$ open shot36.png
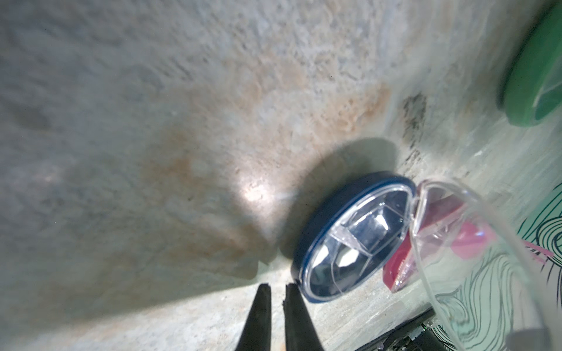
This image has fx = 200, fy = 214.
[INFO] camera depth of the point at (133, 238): 6 centimetres
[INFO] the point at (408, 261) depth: 15 centimetres
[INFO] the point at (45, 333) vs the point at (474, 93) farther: the point at (474, 93)
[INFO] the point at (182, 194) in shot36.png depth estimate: 6 centimetres
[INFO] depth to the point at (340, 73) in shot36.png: 7 centimetres
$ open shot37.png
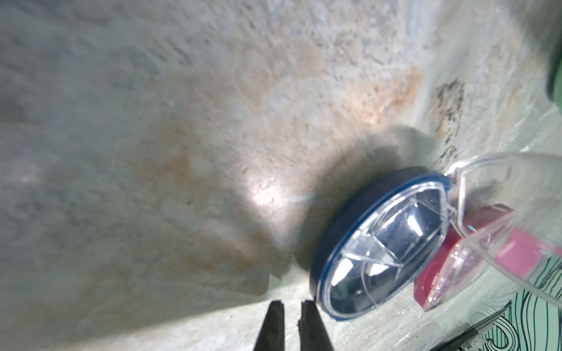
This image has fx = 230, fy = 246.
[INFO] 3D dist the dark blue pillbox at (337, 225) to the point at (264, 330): 4 centimetres
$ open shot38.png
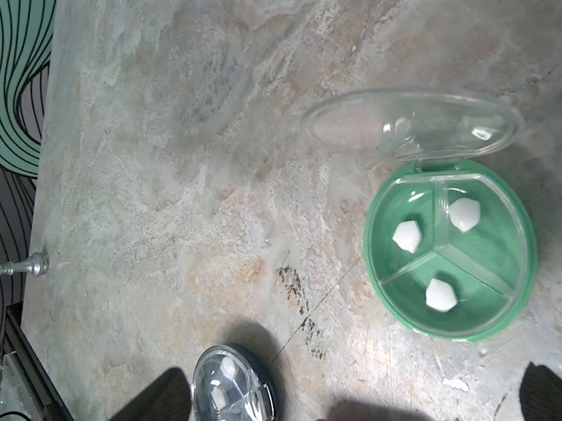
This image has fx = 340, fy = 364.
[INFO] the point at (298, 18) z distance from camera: 21 centimetres
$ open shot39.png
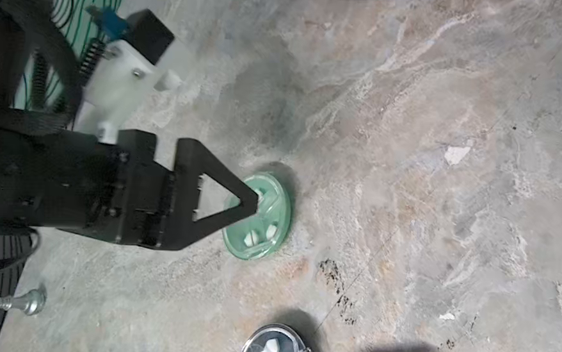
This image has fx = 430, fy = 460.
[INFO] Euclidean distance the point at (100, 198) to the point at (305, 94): 20 centimetres
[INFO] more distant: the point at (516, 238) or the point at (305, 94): the point at (305, 94)
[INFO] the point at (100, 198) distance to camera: 29 centimetres
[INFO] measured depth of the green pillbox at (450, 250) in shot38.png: 14 centimetres
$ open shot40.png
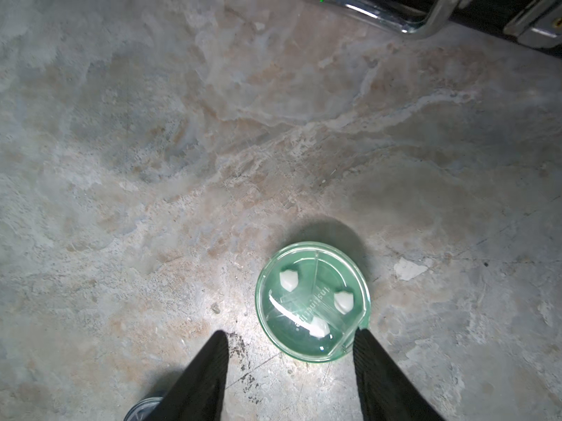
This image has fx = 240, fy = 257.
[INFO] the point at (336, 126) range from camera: 16 centimetres
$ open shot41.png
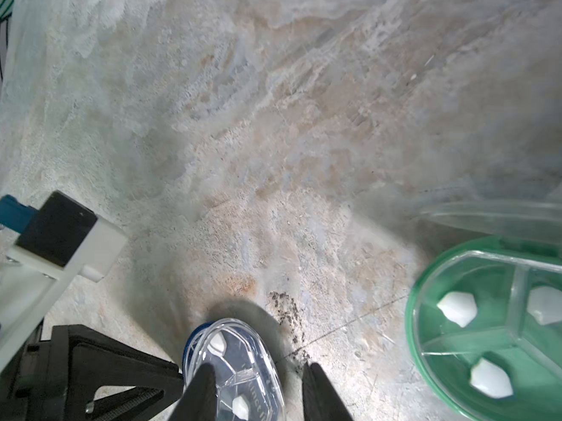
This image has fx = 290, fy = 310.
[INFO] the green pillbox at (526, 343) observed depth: 13 centimetres
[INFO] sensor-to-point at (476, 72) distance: 14 centimetres
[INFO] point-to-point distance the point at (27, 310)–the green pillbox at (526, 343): 23 centimetres
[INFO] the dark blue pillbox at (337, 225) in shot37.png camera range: 9 centimetres
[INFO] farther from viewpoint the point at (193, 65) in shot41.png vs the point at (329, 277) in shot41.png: the point at (193, 65) in shot41.png
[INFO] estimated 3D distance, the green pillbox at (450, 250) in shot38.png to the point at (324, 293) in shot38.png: 8 centimetres
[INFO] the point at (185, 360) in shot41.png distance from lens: 20 centimetres
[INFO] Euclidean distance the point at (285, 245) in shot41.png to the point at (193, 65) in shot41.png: 14 centimetres
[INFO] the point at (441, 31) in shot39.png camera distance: 34 centimetres
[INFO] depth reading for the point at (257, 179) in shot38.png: 24 centimetres
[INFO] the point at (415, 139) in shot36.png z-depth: 11 centimetres
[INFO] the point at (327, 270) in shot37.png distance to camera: 9 centimetres
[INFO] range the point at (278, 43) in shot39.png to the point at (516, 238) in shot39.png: 30 centimetres
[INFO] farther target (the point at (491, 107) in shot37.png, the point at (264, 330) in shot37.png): the point at (491, 107) in shot37.png
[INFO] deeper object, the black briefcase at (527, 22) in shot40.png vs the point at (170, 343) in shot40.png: the point at (170, 343) in shot40.png
